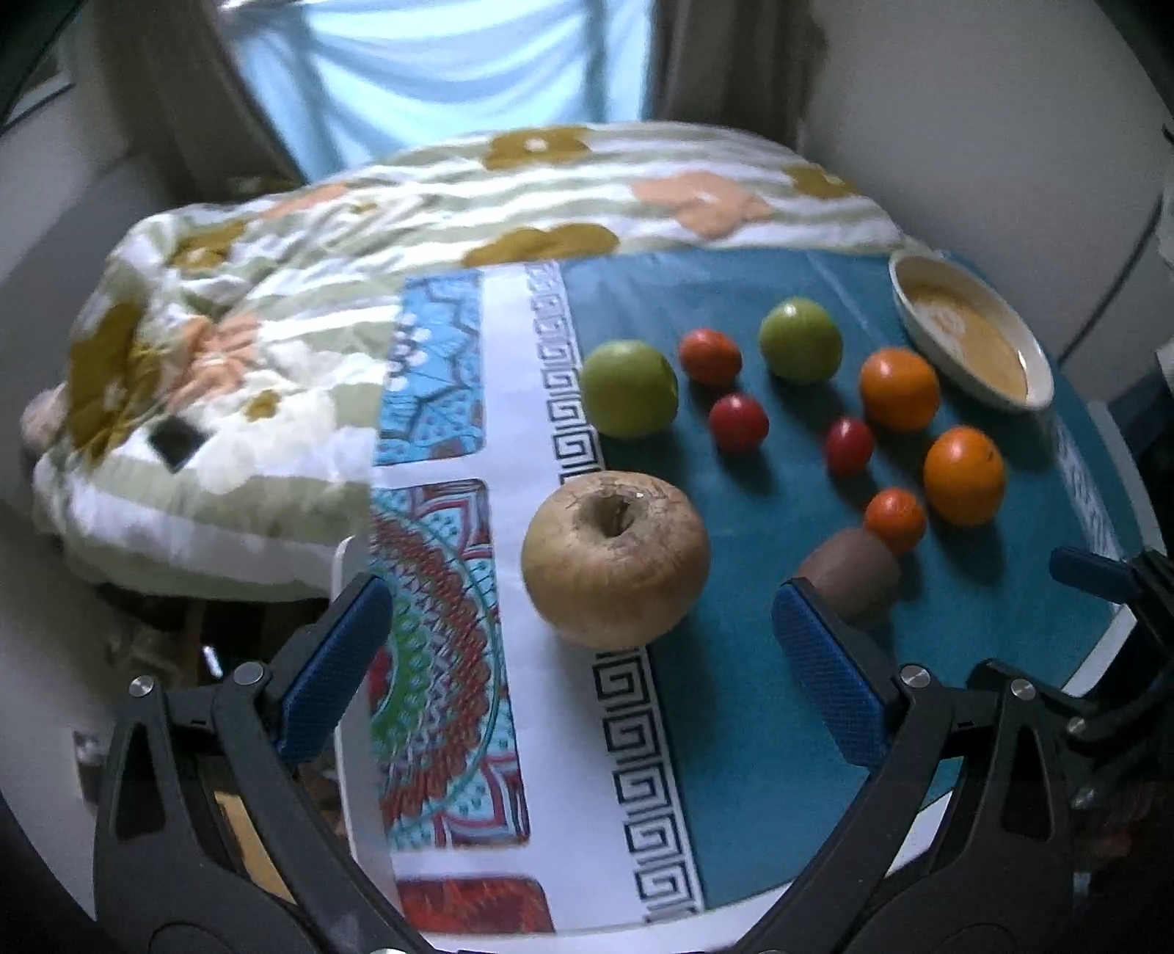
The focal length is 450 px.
Seen by the camera, which item is not farther right, the wrinkled apple seen at (615, 562) or the kiwi seen at (855, 577)? Answer: the wrinkled apple
Wiping the photo from its right edge toward its left edge, which gets reached sooner, the wrinkled apple seen at (615, 562) or the kiwi seen at (855, 577)? Answer: the kiwi
